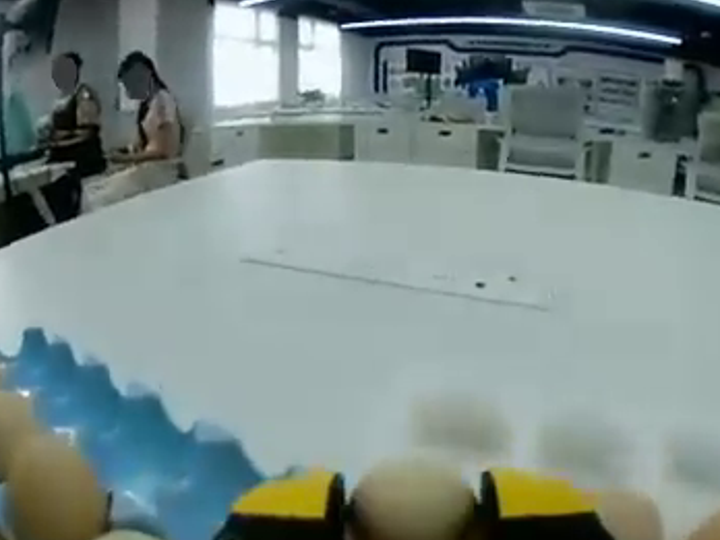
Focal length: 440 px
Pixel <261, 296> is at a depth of 34.2 cm.
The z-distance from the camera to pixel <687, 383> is 20.2 cm.
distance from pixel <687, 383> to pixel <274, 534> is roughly 25.2 cm
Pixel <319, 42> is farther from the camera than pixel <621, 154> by 367.1 cm.
